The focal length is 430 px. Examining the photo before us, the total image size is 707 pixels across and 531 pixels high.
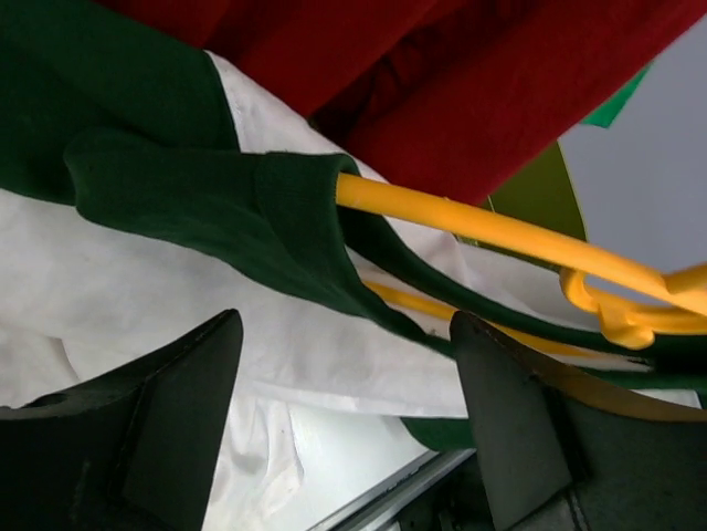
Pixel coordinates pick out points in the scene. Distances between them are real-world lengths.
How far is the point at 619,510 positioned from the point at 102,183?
0.182 metres

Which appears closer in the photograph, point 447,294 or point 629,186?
point 447,294

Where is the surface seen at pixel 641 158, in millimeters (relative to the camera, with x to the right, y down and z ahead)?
(402, -156, 599)

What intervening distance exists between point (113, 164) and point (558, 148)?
1.692ft

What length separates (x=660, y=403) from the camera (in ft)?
0.246

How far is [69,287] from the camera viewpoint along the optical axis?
0.714ft

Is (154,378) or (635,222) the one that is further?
(635,222)

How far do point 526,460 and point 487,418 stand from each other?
24 millimetres

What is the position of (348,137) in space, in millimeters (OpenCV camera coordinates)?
(-3, -61, 199)

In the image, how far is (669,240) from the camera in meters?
0.588

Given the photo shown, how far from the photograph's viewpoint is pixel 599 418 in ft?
0.211

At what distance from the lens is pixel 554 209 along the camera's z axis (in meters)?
0.547

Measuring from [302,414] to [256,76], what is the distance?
32.2 cm

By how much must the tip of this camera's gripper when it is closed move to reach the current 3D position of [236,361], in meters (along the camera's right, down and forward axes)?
(-0.037, 0.011, -0.006)

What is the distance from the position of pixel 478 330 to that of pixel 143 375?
88mm

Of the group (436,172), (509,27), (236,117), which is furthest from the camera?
(436,172)

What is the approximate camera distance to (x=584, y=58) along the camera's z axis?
0.481ft

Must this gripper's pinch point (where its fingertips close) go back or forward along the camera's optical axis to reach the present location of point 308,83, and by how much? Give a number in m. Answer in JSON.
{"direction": "forward", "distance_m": 0.025}

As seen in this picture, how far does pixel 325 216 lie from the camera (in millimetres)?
119

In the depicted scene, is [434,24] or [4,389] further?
[4,389]

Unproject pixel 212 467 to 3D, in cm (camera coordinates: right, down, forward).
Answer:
(-4.0, 5.5, 11.9)

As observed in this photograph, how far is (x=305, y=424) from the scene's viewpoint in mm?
414

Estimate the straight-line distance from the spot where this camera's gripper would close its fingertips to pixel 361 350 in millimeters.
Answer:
88

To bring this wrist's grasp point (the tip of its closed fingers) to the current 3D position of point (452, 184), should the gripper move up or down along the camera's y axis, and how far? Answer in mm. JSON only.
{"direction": "up", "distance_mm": 58}

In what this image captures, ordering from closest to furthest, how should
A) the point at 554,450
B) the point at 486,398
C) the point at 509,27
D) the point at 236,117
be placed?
1. the point at 554,450
2. the point at 486,398
3. the point at 509,27
4. the point at 236,117

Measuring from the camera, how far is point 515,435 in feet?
0.317

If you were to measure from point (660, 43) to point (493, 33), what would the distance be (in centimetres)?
5.5
